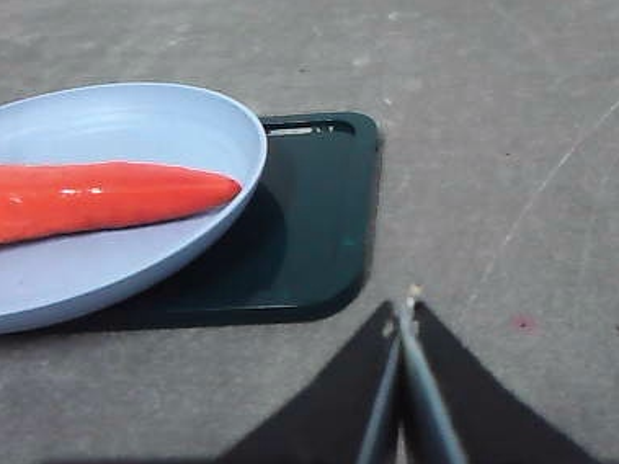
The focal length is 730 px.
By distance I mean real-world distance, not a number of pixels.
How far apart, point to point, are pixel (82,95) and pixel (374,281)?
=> approx. 22.1 centimeters
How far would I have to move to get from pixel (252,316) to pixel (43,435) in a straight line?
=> approx. 8.4 centimeters
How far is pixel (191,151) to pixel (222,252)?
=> approx. 8.1 centimeters
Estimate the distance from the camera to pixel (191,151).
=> approx. 40.1 centimeters
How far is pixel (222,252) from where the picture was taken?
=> approx. 34.4 centimeters
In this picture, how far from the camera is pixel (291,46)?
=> approx. 53.3 centimeters
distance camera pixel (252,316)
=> approx. 31.0 centimeters
